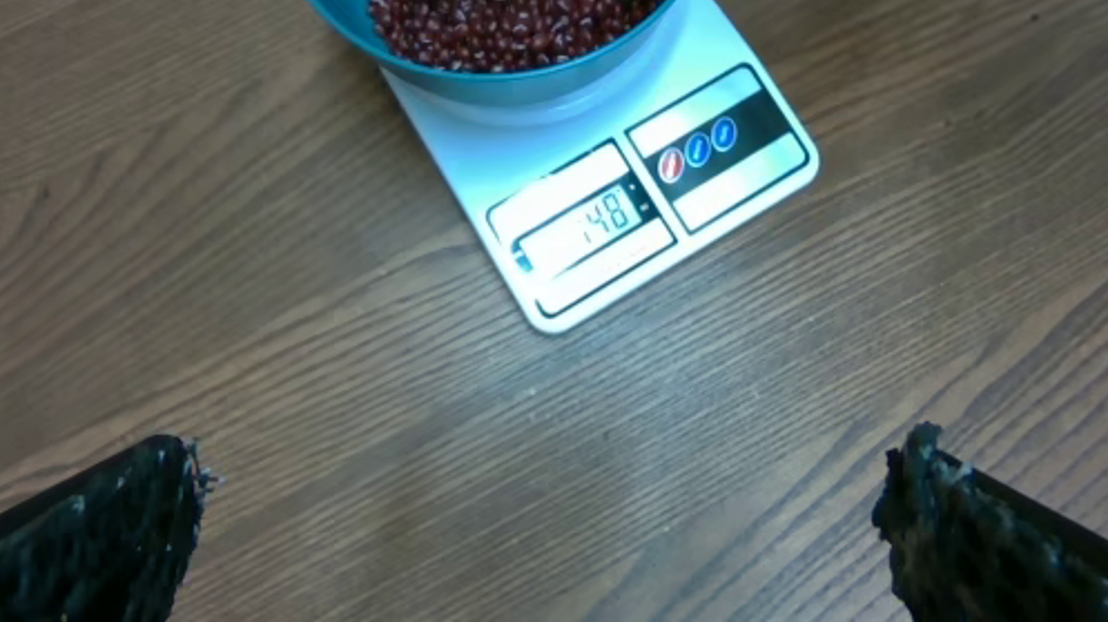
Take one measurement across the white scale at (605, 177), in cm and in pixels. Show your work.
Real size ≈ 15.1 cm
Opposite edges: (464, 210), (743, 42)
Size in pixels = √((743 - 464)² + (210 - 42)²) = 326 px
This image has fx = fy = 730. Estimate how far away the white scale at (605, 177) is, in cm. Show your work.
Distance = focal length · real size / size in pixels = 730 · 15.1 / 326 = 33.8 cm
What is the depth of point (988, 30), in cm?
36.1
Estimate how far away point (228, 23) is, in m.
0.375
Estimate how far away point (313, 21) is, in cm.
37.4
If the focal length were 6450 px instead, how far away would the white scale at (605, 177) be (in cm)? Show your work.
Distance = focal length · real size / size in pixels = 6450 · 15.1 / 326 = 298.8 cm
